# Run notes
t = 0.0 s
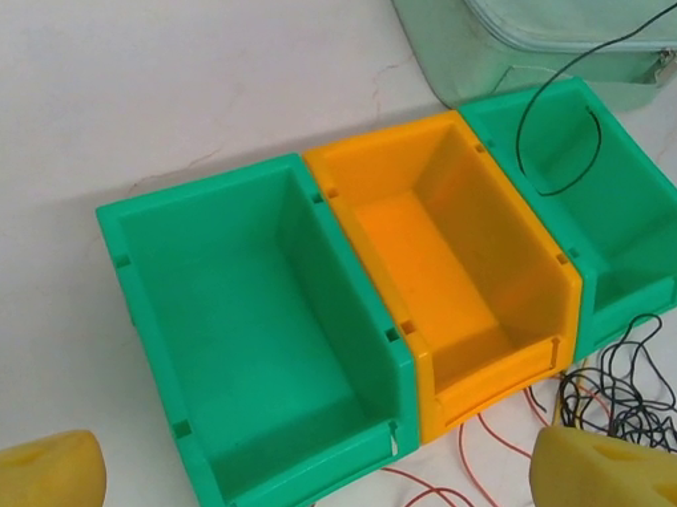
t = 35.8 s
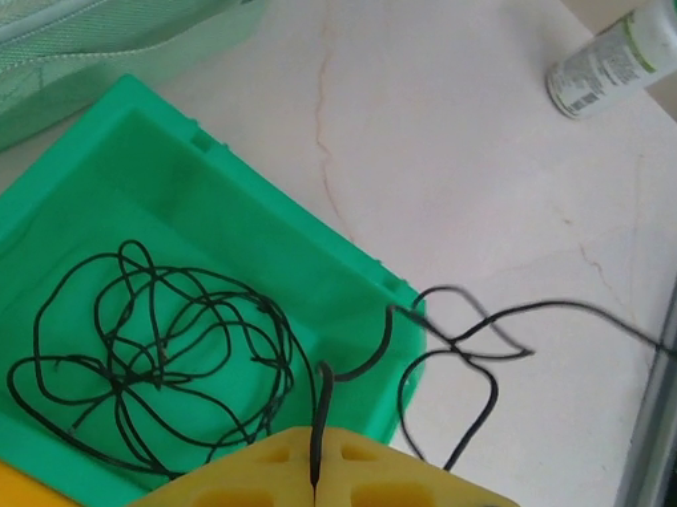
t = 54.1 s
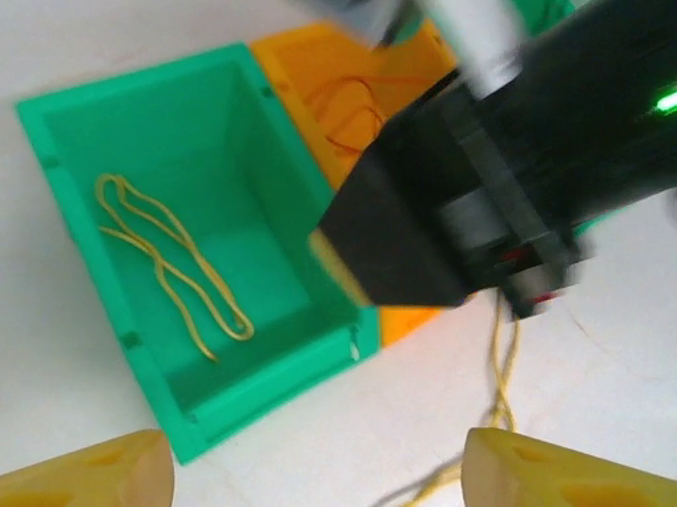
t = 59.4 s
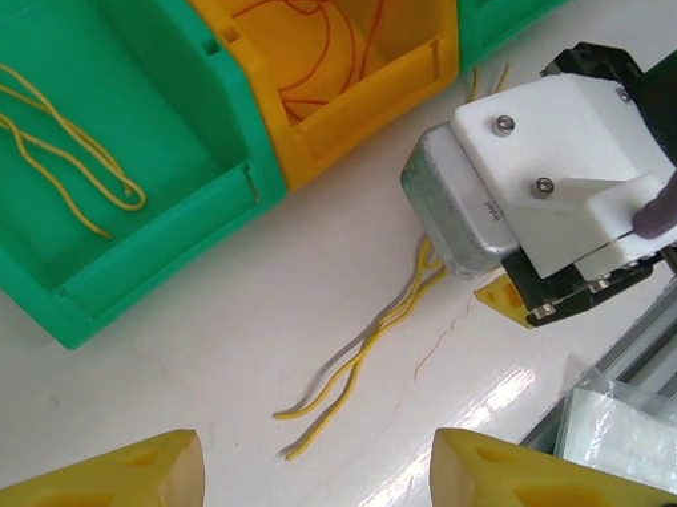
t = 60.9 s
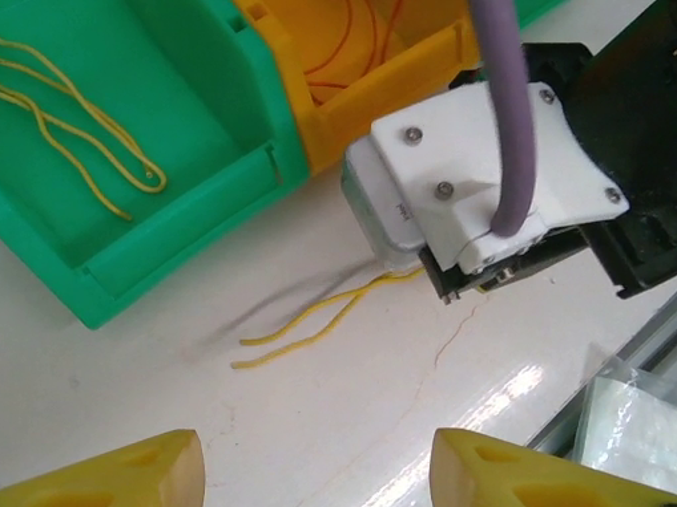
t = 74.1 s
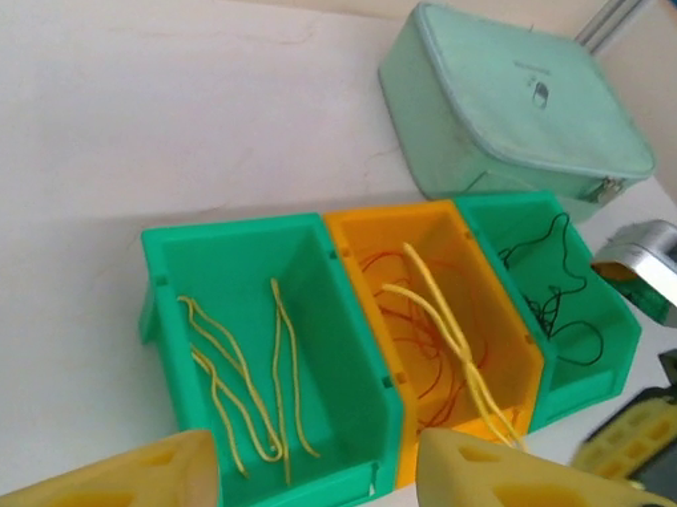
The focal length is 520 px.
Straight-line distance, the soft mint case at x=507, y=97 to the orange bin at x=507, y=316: 254 millimeters.
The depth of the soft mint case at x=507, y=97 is 526 millimeters.
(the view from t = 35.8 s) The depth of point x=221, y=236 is 225 millimeters.
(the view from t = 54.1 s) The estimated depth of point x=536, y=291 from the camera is 145 millimeters.
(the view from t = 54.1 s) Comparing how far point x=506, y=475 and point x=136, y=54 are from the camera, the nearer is point x=506, y=475.
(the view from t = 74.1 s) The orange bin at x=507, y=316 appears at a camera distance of 375 millimeters.
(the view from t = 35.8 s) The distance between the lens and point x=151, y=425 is 219 millimeters.
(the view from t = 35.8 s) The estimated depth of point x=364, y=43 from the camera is 335 millimeters.
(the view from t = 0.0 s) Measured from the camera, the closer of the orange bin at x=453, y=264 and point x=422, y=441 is point x=422, y=441.
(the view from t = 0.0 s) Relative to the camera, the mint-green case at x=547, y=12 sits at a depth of 424 millimeters.
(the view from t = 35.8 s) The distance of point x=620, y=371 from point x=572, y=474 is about 85 millimeters.
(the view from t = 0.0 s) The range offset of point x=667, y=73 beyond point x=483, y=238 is 105 millimeters.
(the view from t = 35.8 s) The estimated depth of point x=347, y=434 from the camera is 87 millimeters.
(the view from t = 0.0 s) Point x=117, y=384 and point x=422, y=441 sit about 180 millimeters from each other.
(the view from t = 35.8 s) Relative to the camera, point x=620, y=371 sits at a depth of 366 millimeters.
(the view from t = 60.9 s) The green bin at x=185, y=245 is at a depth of 217 millimeters.
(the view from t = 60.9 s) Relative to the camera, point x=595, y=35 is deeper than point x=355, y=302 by 86 millimeters.
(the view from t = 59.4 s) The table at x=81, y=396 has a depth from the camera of 229 millimeters.
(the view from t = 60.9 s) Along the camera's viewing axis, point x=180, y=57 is 257 millimeters out.
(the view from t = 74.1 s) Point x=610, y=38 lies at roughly 851 millimeters from the camera.
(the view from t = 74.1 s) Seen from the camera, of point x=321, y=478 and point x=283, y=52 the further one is point x=283, y=52.
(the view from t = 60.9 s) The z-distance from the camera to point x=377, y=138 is 153 millimeters.
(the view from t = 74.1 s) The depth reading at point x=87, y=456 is 288 millimeters.
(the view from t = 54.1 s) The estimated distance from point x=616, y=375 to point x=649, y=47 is 306 millimeters.
